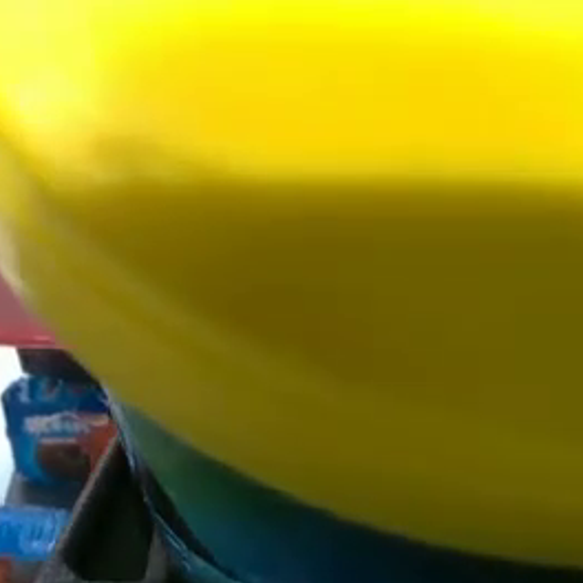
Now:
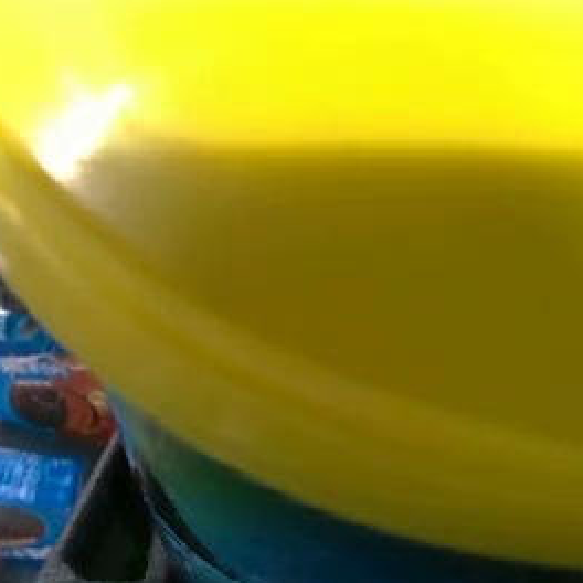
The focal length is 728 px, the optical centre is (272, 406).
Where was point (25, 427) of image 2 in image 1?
[51, 483]
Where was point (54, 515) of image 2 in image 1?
hidden
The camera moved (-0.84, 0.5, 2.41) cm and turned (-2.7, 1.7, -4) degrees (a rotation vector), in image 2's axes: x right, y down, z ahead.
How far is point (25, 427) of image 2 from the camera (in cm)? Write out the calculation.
Match in image 1: (51, 483)
Lens distortion: small
Without the rotation = (51, 483) rotated by (2.7, -1.7, 4) degrees = (24, 433)
Shift in y = 433 - 427 = 6 px, too small to triangulate
Estimated depth ≈ 61.4 cm
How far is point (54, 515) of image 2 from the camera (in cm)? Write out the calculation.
Match in image 1: hidden, so can't triangulate
Estimated depth ≈ 51.8 cm
